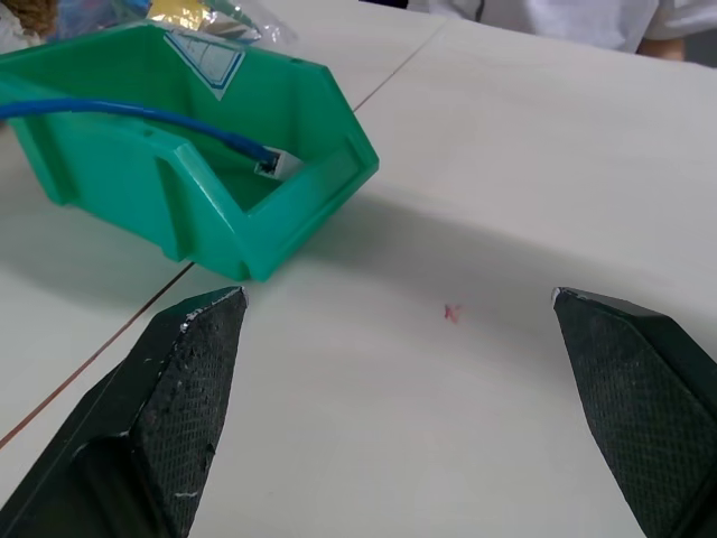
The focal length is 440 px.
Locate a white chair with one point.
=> Not in the image
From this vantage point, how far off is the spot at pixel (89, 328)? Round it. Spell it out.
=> Nineteen centimetres
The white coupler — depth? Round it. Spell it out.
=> Twenty-six centimetres
